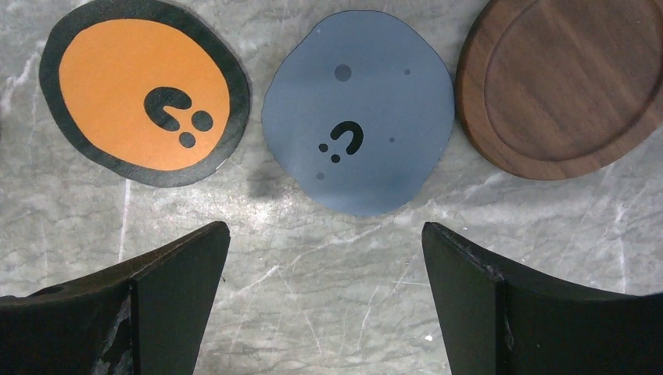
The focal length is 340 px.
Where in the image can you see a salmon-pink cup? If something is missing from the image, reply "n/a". n/a
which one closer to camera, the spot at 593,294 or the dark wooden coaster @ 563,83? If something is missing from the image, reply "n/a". spot at 593,294
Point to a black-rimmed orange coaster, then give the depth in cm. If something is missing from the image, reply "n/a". 145,90, 14.8 cm
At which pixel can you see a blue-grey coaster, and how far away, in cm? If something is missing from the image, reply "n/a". 358,133, 15.2 cm
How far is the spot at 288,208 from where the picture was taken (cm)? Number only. 17.1
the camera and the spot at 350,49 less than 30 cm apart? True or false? true
